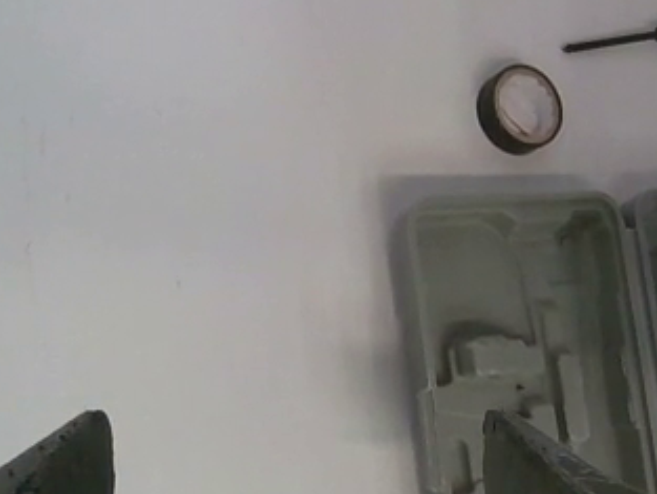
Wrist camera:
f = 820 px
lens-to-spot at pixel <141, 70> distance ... 14in
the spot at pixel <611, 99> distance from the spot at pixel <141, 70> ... 10in
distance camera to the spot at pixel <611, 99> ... 18in
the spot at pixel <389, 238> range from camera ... 15in
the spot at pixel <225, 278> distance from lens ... 13in
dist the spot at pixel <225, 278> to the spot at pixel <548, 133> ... 7in
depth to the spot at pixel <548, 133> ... 16in
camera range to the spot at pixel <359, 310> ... 14in
